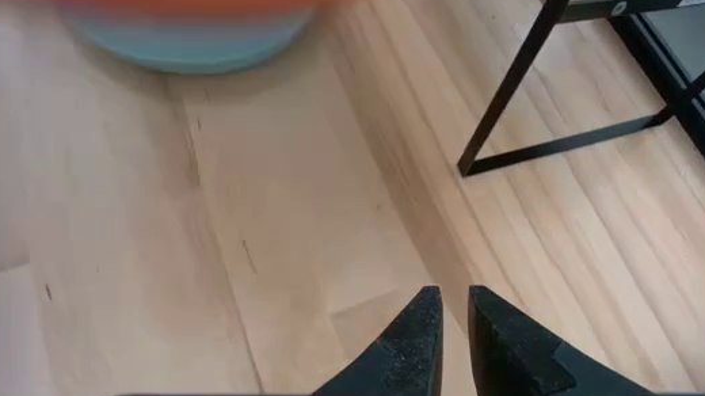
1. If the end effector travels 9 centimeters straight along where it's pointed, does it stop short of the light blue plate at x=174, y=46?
Yes.
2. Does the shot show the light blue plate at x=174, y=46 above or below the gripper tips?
Above.
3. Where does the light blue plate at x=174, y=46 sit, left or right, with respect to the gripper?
Left.
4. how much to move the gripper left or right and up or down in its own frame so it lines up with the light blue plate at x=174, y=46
17.7 centimeters to the left / 6.6 centimeters up.
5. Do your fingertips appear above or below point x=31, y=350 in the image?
Above.
